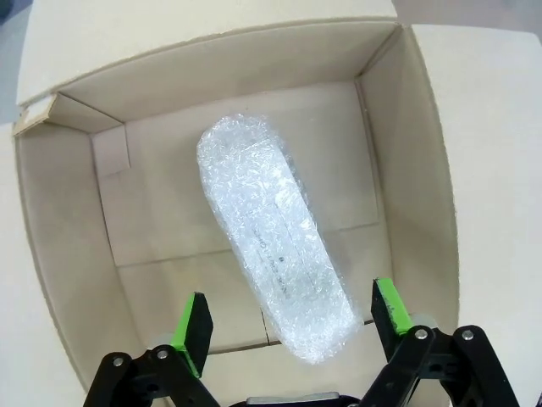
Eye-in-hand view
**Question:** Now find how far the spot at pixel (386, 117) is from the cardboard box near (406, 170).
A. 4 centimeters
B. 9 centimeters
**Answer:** A. 4 centimeters

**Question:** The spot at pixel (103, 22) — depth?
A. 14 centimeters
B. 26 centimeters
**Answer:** A. 14 centimeters

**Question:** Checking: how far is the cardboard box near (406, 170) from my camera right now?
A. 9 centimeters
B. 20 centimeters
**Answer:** B. 20 centimeters

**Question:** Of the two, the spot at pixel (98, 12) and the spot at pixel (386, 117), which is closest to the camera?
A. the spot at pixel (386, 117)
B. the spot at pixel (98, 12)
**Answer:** B. the spot at pixel (98, 12)

